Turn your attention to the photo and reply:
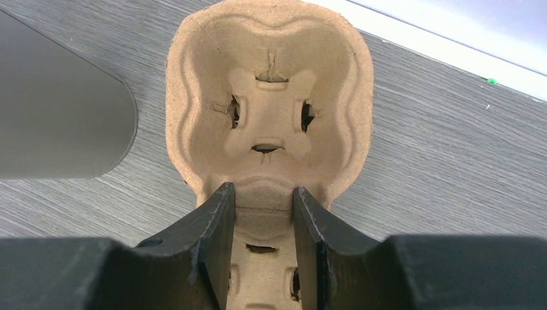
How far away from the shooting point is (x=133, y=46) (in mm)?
254

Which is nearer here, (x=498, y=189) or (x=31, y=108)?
(x=31, y=108)

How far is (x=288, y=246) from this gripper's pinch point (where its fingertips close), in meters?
0.041

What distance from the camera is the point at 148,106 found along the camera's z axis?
249 mm

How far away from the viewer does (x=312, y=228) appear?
88 mm

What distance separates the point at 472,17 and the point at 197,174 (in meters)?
0.274

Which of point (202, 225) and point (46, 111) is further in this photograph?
point (46, 111)

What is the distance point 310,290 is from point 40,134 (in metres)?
0.170

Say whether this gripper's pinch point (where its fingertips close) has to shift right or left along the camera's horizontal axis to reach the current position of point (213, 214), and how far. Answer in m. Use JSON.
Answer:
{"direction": "left", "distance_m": 0.017}

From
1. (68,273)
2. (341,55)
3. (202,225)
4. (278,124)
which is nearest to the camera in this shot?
(68,273)

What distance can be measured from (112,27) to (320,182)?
9.61 inches

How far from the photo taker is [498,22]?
0.797 feet

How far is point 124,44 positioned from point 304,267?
0.839ft

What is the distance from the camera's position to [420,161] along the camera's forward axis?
23.5cm

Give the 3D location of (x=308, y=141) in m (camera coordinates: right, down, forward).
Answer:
(0.024, -0.011, 0.176)

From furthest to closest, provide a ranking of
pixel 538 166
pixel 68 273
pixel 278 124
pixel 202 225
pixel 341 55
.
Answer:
pixel 538 166
pixel 278 124
pixel 341 55
pixel 202 225
pixel 68 273

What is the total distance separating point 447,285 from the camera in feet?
0.100

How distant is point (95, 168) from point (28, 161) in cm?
6.4

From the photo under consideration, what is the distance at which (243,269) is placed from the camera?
0.167 m

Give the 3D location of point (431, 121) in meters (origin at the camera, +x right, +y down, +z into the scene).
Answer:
(0.138, -0.031, 0.236)

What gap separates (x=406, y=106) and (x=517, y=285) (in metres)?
0.234

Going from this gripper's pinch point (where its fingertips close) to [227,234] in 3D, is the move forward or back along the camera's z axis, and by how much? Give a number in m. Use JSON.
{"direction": "back", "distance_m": 0.033}

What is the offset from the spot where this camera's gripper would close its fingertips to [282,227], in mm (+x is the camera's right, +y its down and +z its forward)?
(10, 20, 5)

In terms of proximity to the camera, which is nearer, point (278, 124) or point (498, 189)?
point (278, 124)

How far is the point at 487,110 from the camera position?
0.235m

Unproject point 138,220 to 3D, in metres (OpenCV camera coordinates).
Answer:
(-0.115, 0.054, 0.243)

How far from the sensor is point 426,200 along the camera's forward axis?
0.232 meters
